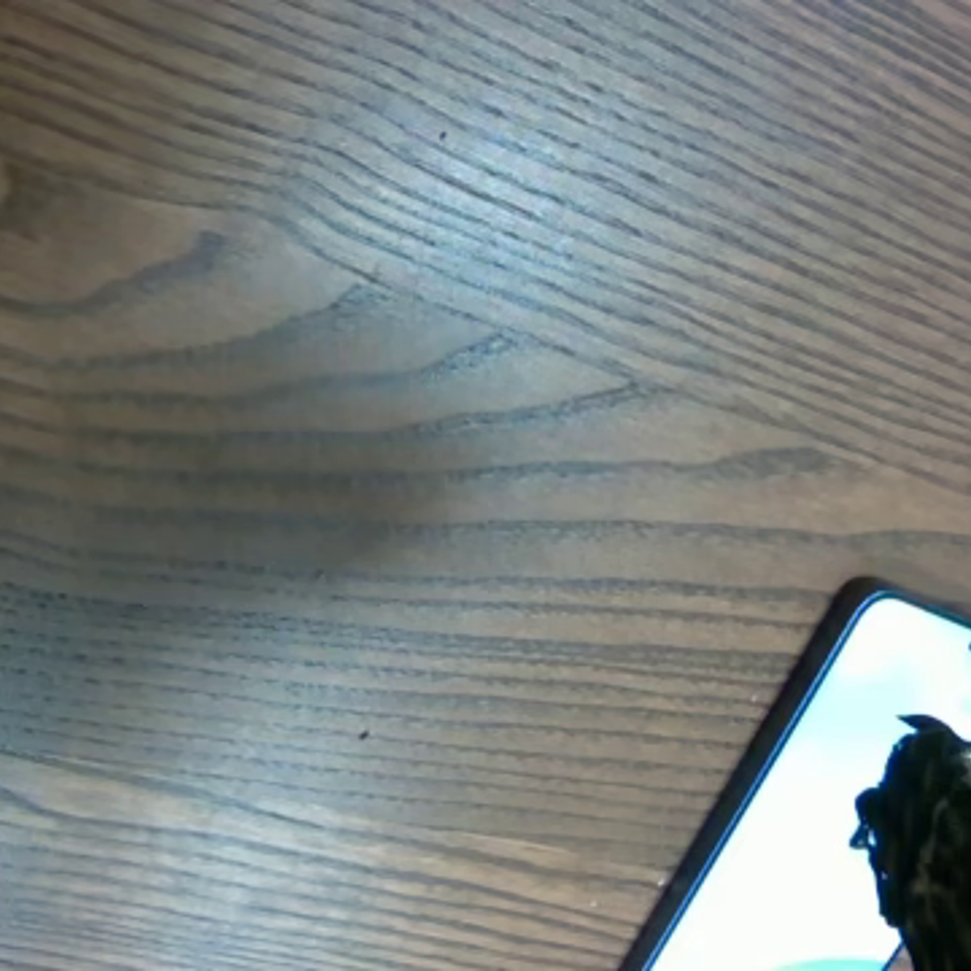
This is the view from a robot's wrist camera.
the phone seen at [770, 907] distance (gripper tips): 19.6 cm.
